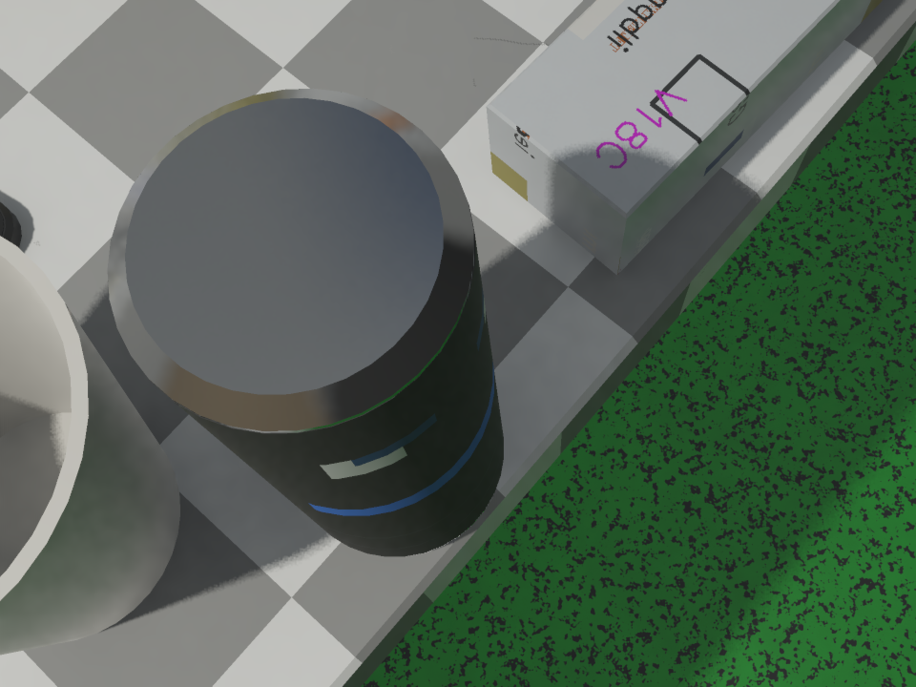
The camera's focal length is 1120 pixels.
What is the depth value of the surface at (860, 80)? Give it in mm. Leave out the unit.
308

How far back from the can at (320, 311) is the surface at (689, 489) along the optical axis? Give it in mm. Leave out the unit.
871

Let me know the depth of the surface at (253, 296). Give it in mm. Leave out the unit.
153

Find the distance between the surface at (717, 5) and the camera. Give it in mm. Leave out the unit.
275

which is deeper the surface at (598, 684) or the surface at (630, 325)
surface at (598, 684)

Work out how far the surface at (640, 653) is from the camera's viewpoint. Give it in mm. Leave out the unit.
981

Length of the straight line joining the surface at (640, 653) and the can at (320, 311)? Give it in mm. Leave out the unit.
892

